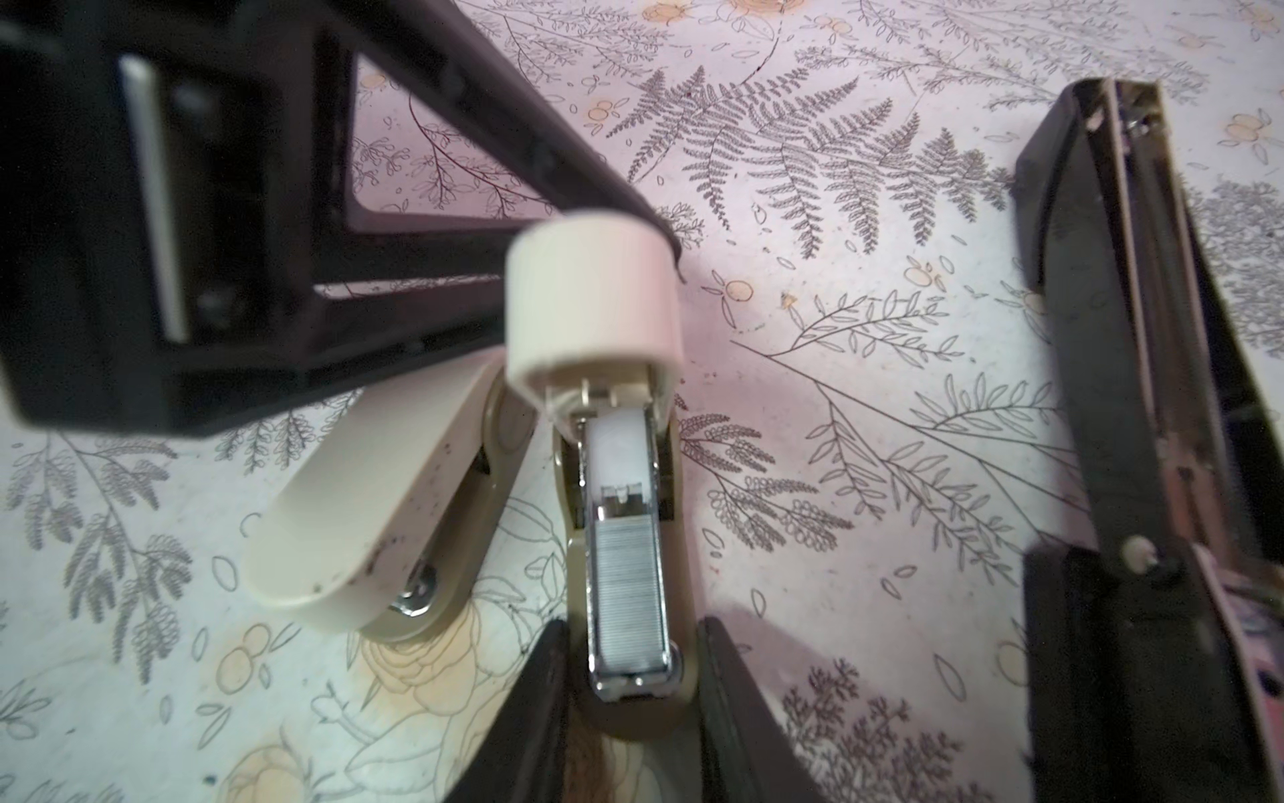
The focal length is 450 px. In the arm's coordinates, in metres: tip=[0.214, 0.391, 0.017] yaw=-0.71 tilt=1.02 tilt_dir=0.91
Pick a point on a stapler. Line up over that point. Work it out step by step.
Stapler: at (1152, 617)
Going straight down, the gripper lands at: (629, 646)
Gap right in the picture ≈ 0.092 m
Gap up in the picture ≈ 0.002 m
Picture right, in the arm's axes = (cos(yaw), sin(yaw)) = (cos(-0.71), sin(-0.71)) = (0.758, -0.652)
Picture up, in the arm's axes = (-sin(yaw), cos(yaw)) = (0.652, 0.758)
Move = gap right × picture right + gap up × picture up = 0.092 × (0.758, -0.652) + 0.002 × (0.652, 0.758) = (0.071, -0.058) m
New position = tip + move = (0.214, 0.391) + (0.071, -0.058) = (0.285, 0.333) m
Length of the move = √(0.071² + (-0.058)²) = 0.092 m
Lined up already (within 0.02 m)? 0.092 ≥ 0.02, so no
